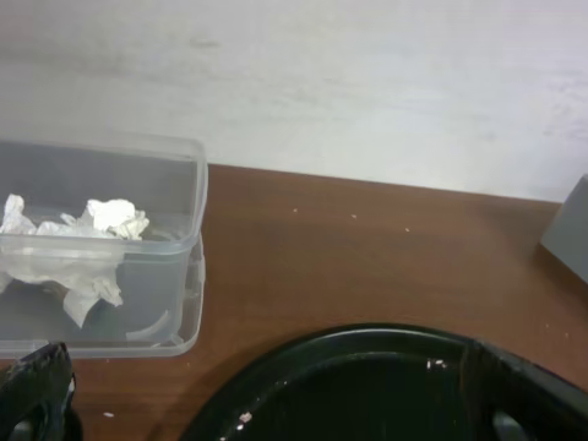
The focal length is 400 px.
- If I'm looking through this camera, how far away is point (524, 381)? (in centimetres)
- 7.5 cm
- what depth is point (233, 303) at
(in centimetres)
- 35.5 cm
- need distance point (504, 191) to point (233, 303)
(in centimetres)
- 54.2 cm
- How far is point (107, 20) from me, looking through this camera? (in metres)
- 0.487 m
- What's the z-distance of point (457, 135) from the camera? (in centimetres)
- 62.8 cm
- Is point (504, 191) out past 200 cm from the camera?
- nope
